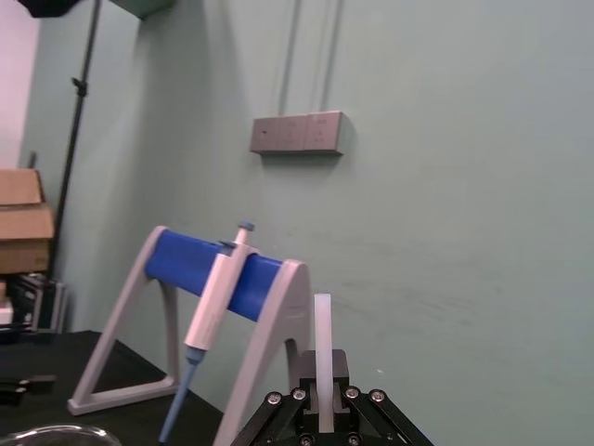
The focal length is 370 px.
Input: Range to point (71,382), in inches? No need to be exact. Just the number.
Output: 23
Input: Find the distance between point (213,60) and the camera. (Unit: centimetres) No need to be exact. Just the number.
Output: 113
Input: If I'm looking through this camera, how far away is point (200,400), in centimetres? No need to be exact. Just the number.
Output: 60
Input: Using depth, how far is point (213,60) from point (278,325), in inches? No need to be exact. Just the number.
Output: 40
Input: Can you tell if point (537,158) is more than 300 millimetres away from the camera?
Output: yep
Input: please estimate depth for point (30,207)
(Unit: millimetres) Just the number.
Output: 1601
